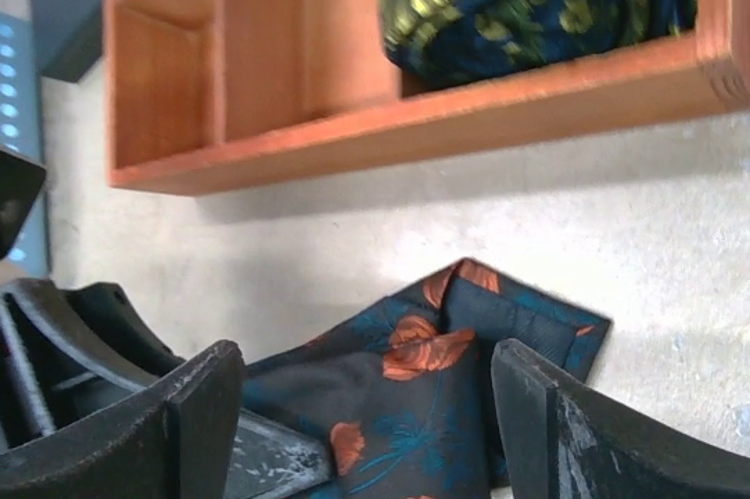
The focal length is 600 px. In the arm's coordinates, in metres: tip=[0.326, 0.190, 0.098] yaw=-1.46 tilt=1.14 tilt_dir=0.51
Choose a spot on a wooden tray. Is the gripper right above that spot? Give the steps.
Wooden tray: pixel (261, 99)
Going straight down, the gripper lands at: (511, 349)
Offset right in the image ≈ -0.093 m
Offset up in the image ≈ 0.104 m
Image right, in the arm's axes = (cos(yaw), sin(yaw)) = (cos(-1.46), sin(-1.46)) = (0.111, -0.994)
Image up, in the arm's axes = (-sin(yaw), cos(yaw)) = (0.994, 0.111)
Move = offset right * image right + offset up * image up = -0.093 * (0.111, -0.994) + 0.104 * (0.994, 0.111) = (0.093, 0.104) m
Target = tip + move = (0.326, 0.190) + (0.093, 0.104) = (0.419, 0.294) m
Distance to move = sqrt(0.093^2 + 0.104^2) = 0.140 m
Lined up (within 0.02 m)? 0.140 >= 0.02, so no
